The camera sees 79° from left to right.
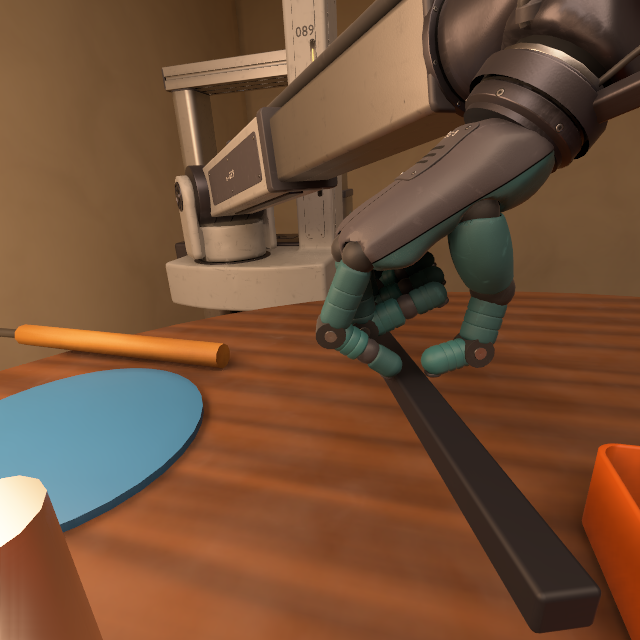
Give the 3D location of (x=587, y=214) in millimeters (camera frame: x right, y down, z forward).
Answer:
(1848, -729, 2694)

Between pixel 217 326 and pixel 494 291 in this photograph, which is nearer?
pixel 494 291

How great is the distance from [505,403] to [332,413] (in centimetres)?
14.0

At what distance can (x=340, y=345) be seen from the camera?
0.663ft

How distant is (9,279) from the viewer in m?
1.363

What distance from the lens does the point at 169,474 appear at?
25.9cm

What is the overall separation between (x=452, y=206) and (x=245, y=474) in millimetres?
203

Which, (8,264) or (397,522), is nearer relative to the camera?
(397,522)

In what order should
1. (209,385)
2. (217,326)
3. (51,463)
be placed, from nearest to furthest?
(51,463) < (209,385) < (217,326)

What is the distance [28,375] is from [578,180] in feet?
10.480

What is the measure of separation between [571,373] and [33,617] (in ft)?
1.304

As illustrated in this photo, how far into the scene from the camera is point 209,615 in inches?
6.82

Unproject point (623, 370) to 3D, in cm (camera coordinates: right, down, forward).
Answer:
(27.6, 4.6, 35.4)

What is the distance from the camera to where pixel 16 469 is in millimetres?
259

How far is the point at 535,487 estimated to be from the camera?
0.232m

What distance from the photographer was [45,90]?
4.797 feet

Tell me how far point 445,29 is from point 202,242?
61.9 centimetres

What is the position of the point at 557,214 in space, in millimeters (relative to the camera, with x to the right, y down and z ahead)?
(1669, -741, 2741)

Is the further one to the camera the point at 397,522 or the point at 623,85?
the point at 397,522

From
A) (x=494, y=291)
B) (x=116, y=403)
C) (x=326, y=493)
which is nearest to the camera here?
(x=494, y=291)

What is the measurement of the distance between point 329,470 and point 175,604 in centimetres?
11.0

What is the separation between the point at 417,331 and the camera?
467mm

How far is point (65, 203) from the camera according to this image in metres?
1.561
